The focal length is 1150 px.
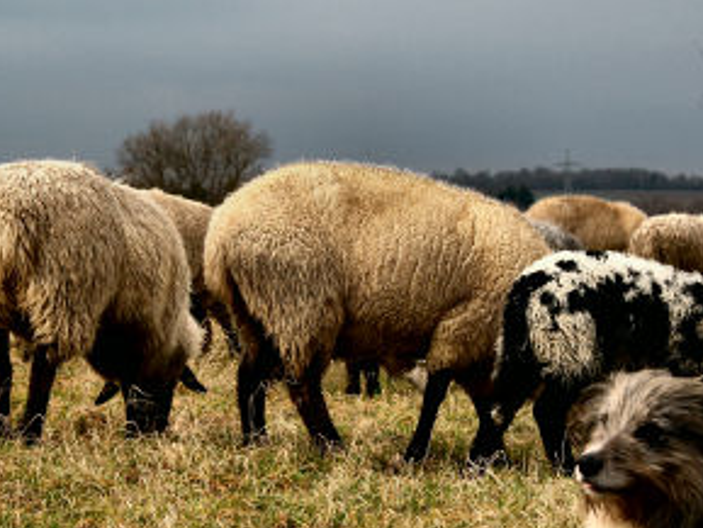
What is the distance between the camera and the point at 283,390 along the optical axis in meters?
11.2

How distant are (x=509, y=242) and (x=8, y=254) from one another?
350 centimetres

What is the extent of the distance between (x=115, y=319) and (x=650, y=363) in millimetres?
3614

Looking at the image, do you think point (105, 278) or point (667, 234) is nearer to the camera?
point (105, 278)

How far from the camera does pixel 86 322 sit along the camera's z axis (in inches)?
291

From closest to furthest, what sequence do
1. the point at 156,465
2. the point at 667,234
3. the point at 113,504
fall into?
the point at 113,504, the point at 156,465, the point at 667,234

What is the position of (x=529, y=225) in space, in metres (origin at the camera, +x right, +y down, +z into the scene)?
(1.33, -0.30, 8.78)

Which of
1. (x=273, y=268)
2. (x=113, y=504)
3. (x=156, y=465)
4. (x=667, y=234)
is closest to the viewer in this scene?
(x=113, y=504)

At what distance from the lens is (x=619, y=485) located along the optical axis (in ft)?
12.6

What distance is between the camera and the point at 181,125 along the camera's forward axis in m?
54.8

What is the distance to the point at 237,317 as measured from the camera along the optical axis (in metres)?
8.41

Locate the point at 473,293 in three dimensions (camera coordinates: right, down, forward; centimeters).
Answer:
(85, 21, 823)

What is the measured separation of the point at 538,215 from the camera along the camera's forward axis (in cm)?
2073

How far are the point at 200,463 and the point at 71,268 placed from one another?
1559 mm

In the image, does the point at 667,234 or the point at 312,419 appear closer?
the point at 312,419

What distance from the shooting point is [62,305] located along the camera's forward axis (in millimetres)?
7285

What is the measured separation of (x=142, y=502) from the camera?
19.0 ft

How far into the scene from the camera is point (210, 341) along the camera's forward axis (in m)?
14.0

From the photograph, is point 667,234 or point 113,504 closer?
point 113,504

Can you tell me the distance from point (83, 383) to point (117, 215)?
3052mm

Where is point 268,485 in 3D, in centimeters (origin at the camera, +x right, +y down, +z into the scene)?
(-46, 123, 640)

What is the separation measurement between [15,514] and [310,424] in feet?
10.1

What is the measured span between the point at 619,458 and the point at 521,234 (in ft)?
15.3
